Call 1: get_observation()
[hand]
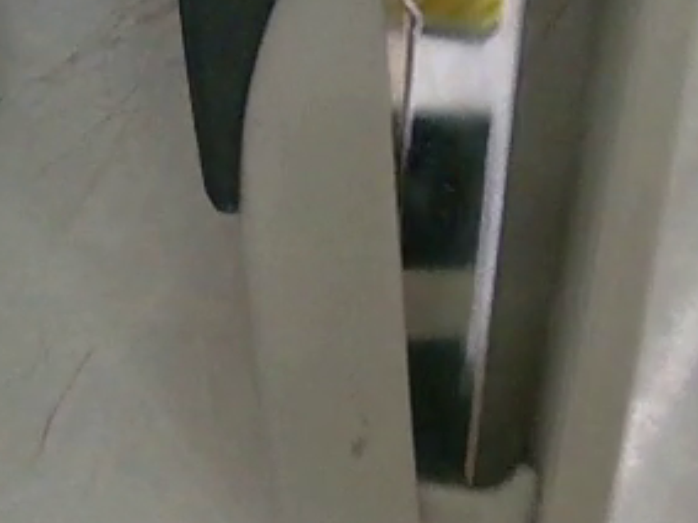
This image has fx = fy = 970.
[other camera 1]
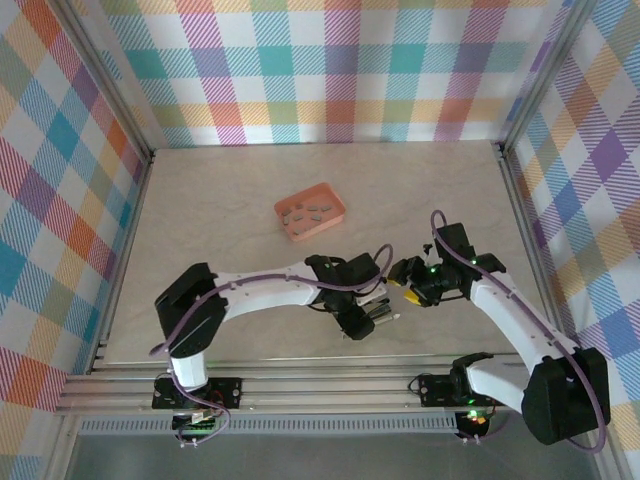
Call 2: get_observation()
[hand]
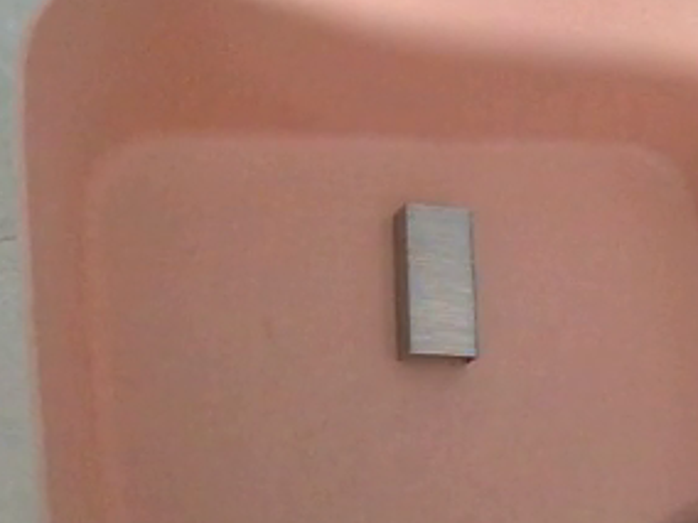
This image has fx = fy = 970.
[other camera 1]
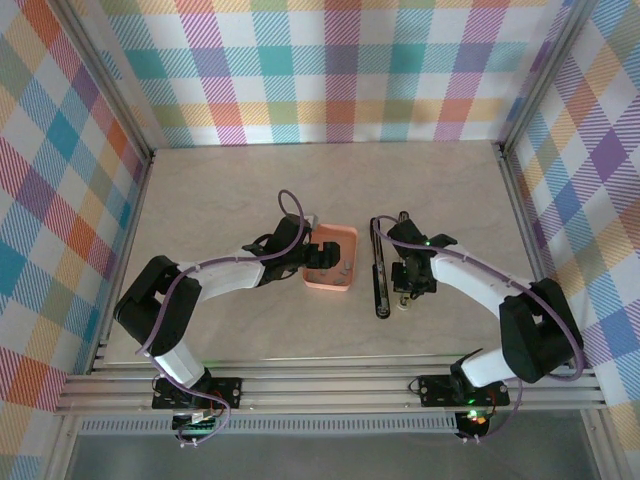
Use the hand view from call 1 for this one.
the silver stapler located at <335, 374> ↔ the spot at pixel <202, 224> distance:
3.7 centimeters.
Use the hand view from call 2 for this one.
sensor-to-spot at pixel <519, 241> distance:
17.9 centimeters.
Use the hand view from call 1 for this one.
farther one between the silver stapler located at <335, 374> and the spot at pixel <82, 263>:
The spot at pixel <82, 263>.
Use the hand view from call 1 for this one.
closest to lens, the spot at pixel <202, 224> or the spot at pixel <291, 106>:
The spot at pixel <291, 106>.
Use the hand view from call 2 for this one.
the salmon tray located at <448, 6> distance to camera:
14.6 centimeters.
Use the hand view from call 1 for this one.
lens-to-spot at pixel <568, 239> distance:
13.6 centimeters.
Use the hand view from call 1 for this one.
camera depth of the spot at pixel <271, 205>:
12.6 centimeters.
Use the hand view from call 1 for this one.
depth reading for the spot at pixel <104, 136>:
15.1 centimeters.
